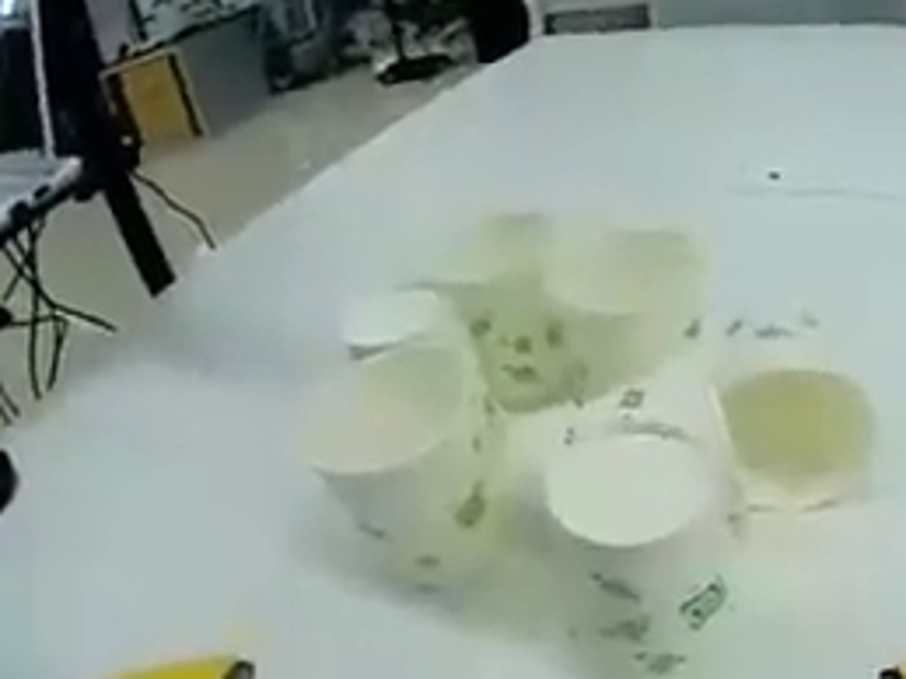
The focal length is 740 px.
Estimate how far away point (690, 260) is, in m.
0.328
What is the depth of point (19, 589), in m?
0.325
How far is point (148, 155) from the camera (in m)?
4.420
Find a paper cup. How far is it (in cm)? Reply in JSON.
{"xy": [397, 435], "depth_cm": 26.7}
